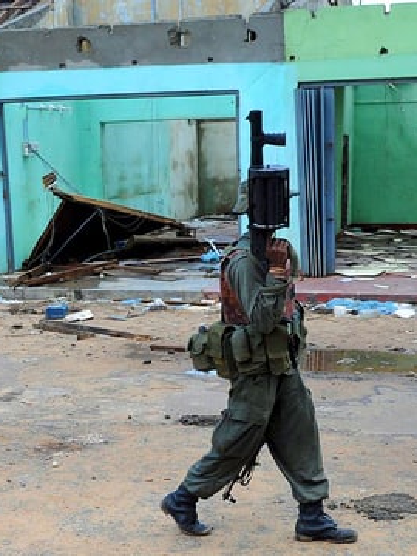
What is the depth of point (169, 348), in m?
7.906
